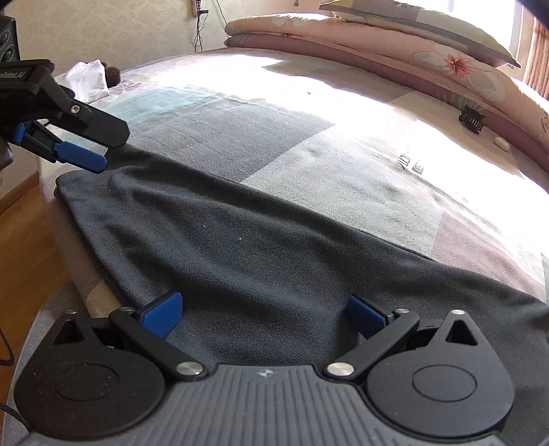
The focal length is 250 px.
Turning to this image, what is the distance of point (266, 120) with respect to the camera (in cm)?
32.1

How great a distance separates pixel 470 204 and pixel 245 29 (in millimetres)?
1183

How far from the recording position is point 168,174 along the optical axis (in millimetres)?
224

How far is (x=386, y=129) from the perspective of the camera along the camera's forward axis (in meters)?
0.337

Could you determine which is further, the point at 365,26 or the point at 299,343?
the point at 365,26

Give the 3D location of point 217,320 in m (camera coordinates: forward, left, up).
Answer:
(0.137, 0.027, -0.047)

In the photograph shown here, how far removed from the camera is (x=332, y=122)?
33.0 cm

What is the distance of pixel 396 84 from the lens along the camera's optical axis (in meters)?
0.608

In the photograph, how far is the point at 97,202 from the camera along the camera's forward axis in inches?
8.10

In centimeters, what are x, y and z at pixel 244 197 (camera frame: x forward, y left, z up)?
(20.1, 1.6, 3.0)

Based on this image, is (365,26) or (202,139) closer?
(202,139)

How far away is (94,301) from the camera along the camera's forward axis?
14.9 centimetres

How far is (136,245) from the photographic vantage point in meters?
0.168

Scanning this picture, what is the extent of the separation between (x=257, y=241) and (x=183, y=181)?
9.7 cm

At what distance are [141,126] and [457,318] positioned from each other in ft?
1.359

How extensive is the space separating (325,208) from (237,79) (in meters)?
0.438

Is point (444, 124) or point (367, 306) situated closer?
point (367, 306)

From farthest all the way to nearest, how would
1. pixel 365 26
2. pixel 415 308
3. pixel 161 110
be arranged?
pixel 365 26 > pixel 161 110 > pixel 415 308

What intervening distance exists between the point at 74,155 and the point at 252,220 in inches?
6.78

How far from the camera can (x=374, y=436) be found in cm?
3.5

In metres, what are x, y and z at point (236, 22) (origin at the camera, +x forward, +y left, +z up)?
(0.899, 0.135, 1.014)

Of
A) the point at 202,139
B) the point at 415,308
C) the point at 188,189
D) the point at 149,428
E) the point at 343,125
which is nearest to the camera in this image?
the point at 149,428

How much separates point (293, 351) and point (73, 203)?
235 millimetres
